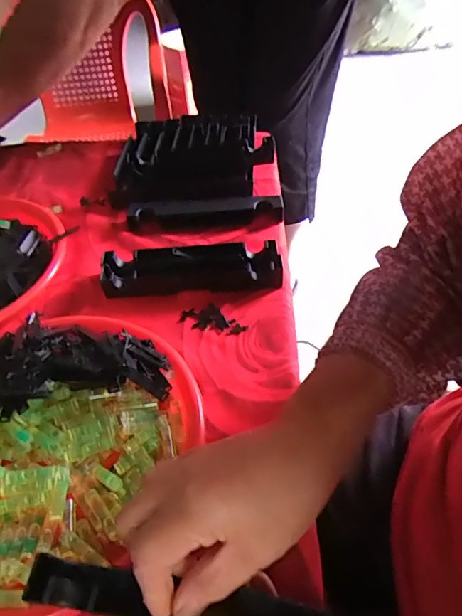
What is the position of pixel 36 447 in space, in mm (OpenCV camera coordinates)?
(-160, 115, 377)

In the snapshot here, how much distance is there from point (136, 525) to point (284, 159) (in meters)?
0.799

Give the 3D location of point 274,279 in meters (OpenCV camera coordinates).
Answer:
(0.047, -0.031, 0.495)

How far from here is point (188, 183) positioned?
1.997 feet

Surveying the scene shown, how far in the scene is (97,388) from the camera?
0.395 metres

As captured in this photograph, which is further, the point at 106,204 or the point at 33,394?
the point at 106,204

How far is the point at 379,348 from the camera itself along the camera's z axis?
11.69 inches

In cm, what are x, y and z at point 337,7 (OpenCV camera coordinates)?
(17.8, -50.1, 76.0)

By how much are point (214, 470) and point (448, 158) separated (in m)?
0.279

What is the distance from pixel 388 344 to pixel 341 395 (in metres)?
0.051

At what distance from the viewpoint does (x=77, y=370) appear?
1.288 ft

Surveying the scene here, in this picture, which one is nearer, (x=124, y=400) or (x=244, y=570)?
(x=244, y=570)

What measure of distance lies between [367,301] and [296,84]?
0.629m

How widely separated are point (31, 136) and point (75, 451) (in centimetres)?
102.5

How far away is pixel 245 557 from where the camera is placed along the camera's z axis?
238 mm

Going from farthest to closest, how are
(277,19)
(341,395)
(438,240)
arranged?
(277,19), (438,240), (341,395)

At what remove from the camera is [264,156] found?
0.633 meters

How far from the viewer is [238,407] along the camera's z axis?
0.403m

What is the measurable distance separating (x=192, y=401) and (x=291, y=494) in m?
0.163

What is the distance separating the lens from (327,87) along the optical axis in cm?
91.6

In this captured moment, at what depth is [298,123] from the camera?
88.7 cm

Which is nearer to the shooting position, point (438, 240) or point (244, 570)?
point (244, 570)

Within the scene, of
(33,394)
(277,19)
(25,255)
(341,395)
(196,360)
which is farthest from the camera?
(277,19)
